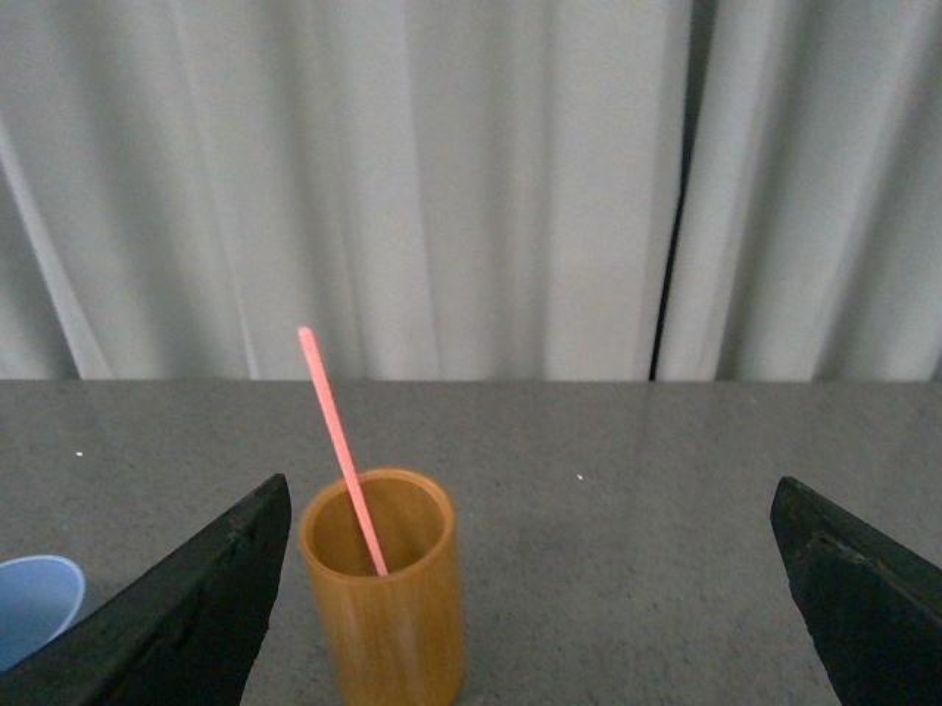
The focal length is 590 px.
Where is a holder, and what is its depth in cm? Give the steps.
Location: (386, 603)
Edge pixels: (314, 593), (458, 583)
Size in pixels = √((458 - 314)² + (593 - 583)²) = 144 px
Real size ≈ 6.9 cm
Depth = focal length · real size / size in pixels = 590 · 6.9 / 144 = 28.3 cm
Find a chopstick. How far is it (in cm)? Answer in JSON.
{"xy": [340, 449], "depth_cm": 30.8}
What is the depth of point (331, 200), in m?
0.592
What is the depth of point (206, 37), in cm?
48.2
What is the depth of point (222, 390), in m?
0.634
